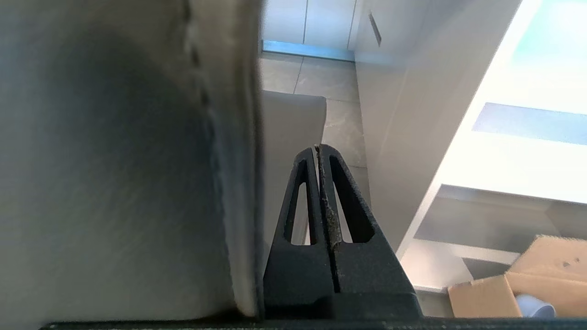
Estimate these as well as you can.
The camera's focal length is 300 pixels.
<question>what depth is the spot at (439, 223) at
[a] 19.2 cm
[b] 31.8 cm
[c] 52.7 cm
[d] 87.2 cm</question>
<answer>[d] 87.2 cm</answer>
<question>What depth would a depth sensor at the camera report for the spot at (564, 303)?
[a] 62.4 cm
[b] 117.3 cm</question>
<answer>[a] 62.4 cm</answer>
<question>what depth is the cardboard box at (518, 284) at
[a] 8.0 cm
[b] 31.3 cm
[c] 61.8 cm
[d] 15.8 cm</question>
<answer>[c] 61.8 cm</answer>
<question>depth from camera for the spot at (475, 201)
[a] 93.5 cm
[b] 135.3 cm</question>
<answer>[a] 93.5 cm</answer>
<question>Using depth, how far is the spot at (551, 282) from the spot at (351, 23)?
[a] 349.4 cm
[b] 87.8 cm
[c] 175.1 cm</question>
<answer>[c] 175.1 cm</answer>
<question>Compare the depth of the spot at (351, 23) and the spot at (572, 246); which is closer to the camera?
[a] the spot at (351, 23)
[b] the spot at (572, 246)</question>
<answer>[b] the spot at (572, 246)</answer>
<question>Distance of the spot at (551, 282) from the lens?
[a] 30.4 cm
[b] 60.1 cm
[c] 15.4 cm
[d] 118.8 cm</question>
<answer>[b] 60.1 cm</answer>
